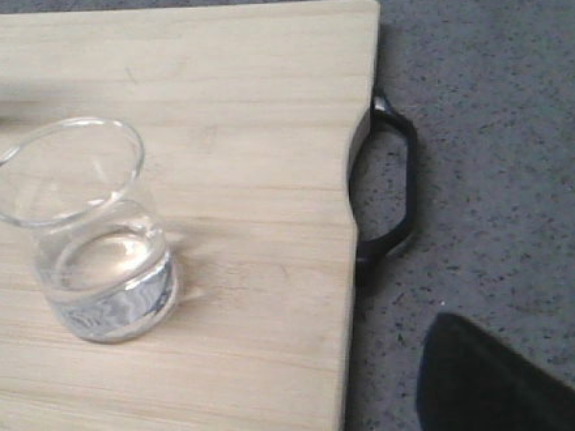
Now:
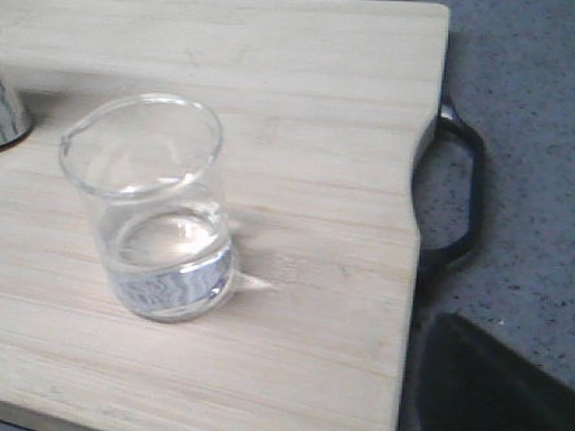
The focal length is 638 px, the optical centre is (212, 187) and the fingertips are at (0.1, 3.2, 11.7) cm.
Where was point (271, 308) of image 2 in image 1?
[215, 317]
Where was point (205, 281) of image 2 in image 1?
[147, 297]
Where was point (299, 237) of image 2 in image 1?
[240, 242]
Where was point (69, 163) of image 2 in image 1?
out of view
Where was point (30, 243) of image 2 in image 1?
out of view
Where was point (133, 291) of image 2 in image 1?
[77, 317]
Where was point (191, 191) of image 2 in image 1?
[123, 209]
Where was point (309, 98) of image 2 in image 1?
[245, 104]
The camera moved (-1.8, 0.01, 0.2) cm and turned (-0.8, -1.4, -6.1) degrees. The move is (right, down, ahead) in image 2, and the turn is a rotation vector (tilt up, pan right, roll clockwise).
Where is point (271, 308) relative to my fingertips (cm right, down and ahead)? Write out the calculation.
Match in image 1: (215, 317)
Lens distortion: small
With the camera's turn undone = (215, 317) rotated by (0.8, 1.4, 6.1) degrees = (217, 308)
Shift in x = 217 − 271 = -54 px
Pixels from centre = 217 − 212 = 5 px
Depth = (focal length × move right − pixels from centre × move ahead) / shift = (638 × (-1.8) − 5 × 0.2) / (-54) = (-1148.4 − 1) / (-54) = -1149.4 / (-54) = 21.3 cm
Right of the camera = (x − centre x) × depth / focal length = (271 − 212) × 21.3 / 638 = 2.0 cm
Down from the camera = (y − centre y) × depth / focal length = (308 − 187) × 21.3 / 638 = 4.0 cm
From the fingertips = (right, down, depth) − fingertips = (2.0, 4.0, 21.3) − (0.1, 3.2, 11.7) = (1.9, 0.8, 9.6) cm
Between the fingers? no
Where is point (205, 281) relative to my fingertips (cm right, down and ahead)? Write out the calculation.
Match in image 1: (147, 297)
Lens distortion: small
With the camera's turn undone = (147, 297) rotated by (0.8, 1.4, 6.1) degrees = (152, 281)
Shift in x = 152 − 205 = -53 px
Pixels from centre = 152 − 212 = -60 px
Depth = (focal length × move right − pixels from centre × move ahead) / shift = (638 × (-1.8) − (-60) × 0.2) / (-53) = (-1148.4 − (-12)) / (-53) = -1136.4 / (-53) = 21.4 cm
Right of the camera = (x − centre x) × depth / focal length = (205 − 212) × 21.4 / 638 = -0.2 cm
Down from the camera = (y − centre y) × depth / focal length = (281 − 187) × 21.4 / 638 = 3.2 cm
From the fingertips = (right, down, depth) − fingertips = (-0.2, 3.2, 21.4) − (0.1, 3.2, 11.7) = (-0.3, 0.0, 9.7) cm
Between the fingers? no
